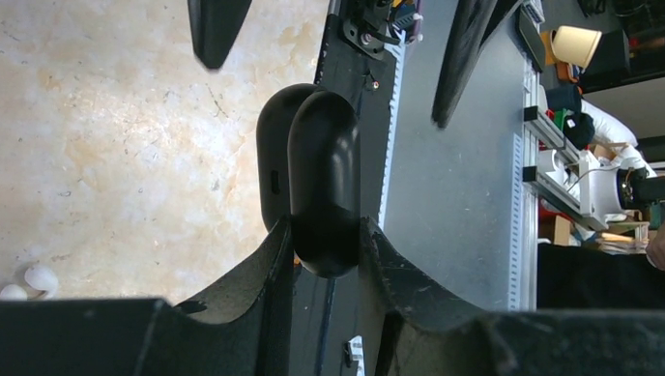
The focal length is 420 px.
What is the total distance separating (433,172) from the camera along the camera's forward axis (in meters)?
0.562

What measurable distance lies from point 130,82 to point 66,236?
0.113 metres

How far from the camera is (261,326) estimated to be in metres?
0.065

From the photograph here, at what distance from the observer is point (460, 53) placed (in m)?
0.103

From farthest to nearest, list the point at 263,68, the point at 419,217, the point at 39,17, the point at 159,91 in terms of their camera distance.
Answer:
the point at 419,217, the point at 263,68, the point at 159,91, the point at 39,17

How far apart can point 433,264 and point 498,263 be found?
195 millimetres

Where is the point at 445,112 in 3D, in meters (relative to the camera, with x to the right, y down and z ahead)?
(0.030, -0.020, 0.111)

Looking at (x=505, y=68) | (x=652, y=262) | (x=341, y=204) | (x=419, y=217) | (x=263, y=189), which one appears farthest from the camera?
(x=652, y=262)

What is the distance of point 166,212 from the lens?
12.05 inches

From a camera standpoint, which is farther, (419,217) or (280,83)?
(419,217)

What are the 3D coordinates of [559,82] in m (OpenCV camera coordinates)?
(1.897, -0.882, 3.460)

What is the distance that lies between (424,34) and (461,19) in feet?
1.710

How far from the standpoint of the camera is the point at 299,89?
5.83 inches

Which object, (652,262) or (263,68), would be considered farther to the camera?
(652,262)

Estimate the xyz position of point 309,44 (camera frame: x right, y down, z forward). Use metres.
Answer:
(-0.023, -0.147, 0.425)

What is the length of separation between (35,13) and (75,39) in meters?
0.025

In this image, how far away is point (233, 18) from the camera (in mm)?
134

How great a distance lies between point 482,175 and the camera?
26.19 inches

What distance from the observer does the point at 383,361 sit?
0.271 feet

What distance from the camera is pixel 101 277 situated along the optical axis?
272mm

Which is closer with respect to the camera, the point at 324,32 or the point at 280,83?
the point at 280,83

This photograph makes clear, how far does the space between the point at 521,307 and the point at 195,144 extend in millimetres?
640
